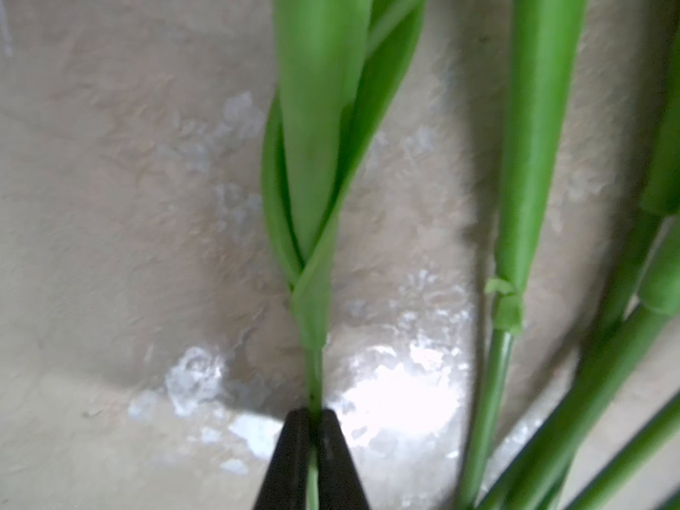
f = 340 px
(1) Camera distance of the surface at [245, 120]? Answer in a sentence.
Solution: The range from the camera to the surface at [245, 120] is 78 mm.
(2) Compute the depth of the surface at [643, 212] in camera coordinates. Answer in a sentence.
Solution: The camera is separated from the surface at [643, 212] by 87 mm.
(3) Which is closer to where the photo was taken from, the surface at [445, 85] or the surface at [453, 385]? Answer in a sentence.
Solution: Of the surface at [453, 385] and the surface at [445, 85], the one nearer the lens is the surface at [445, 85].
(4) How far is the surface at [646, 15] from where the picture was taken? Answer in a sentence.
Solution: From the viewpoint of this photo, the surface at [646, 15] is 79 mm away.
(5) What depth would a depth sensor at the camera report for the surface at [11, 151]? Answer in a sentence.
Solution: The depth of the surface at [11, 151] is 75 mm.
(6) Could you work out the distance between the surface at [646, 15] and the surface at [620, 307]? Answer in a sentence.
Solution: The actual distance between the surface at [646, 15] and the surface at [620, 307] is close to 64 mm.
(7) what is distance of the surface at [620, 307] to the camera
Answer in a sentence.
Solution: The depth of the surface at [620, 307] is 94 mm.
